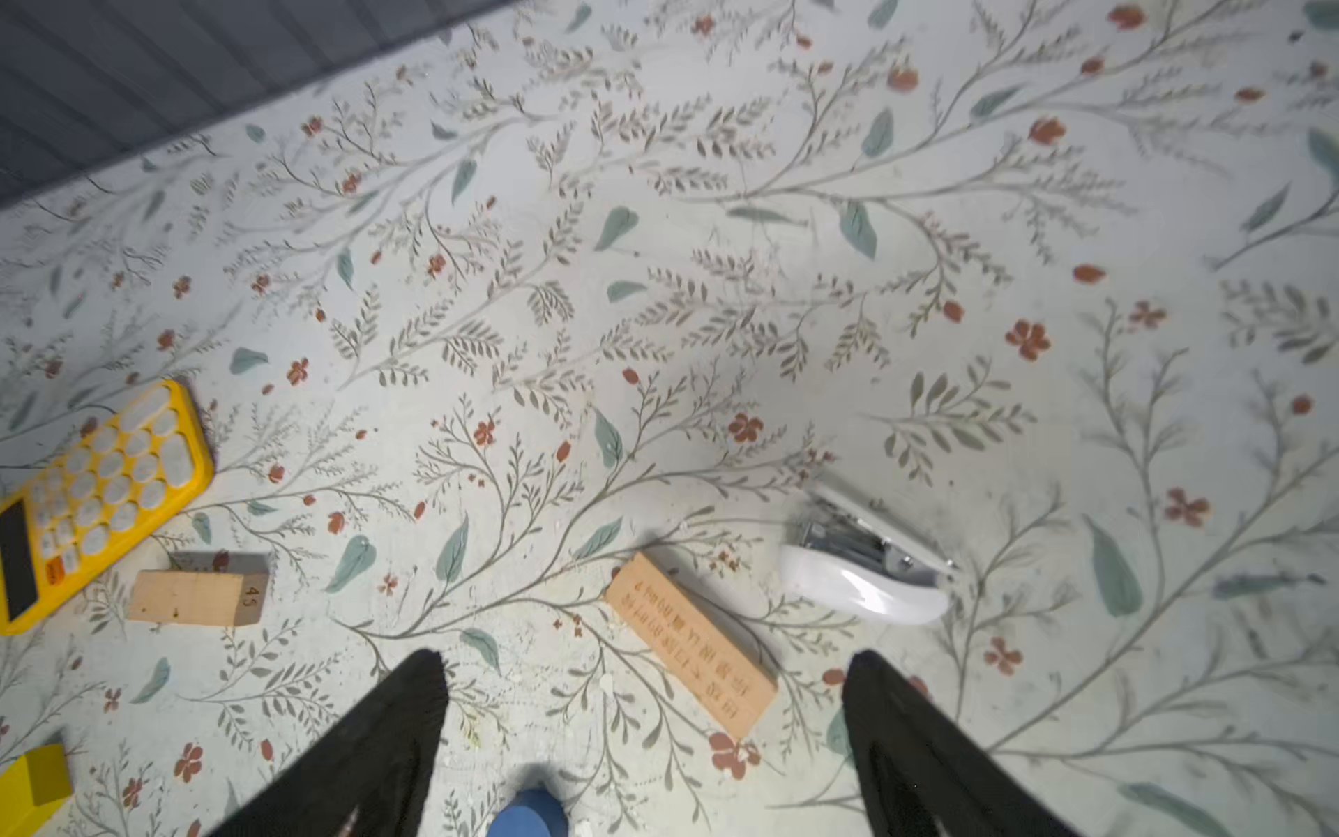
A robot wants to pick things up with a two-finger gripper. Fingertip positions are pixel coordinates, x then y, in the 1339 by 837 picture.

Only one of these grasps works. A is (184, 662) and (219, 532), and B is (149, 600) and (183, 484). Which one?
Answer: A

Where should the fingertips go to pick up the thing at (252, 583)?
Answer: [[194, 642], [216, 551]]

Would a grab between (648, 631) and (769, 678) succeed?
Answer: No

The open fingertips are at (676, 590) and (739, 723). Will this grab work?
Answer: No

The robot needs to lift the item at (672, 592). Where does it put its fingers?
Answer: [[653, 682], [725, 589]]

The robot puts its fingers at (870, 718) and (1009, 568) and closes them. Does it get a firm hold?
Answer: No

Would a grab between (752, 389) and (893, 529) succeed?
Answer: No

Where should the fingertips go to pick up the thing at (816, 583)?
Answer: [[823, 639], [888, 499]]

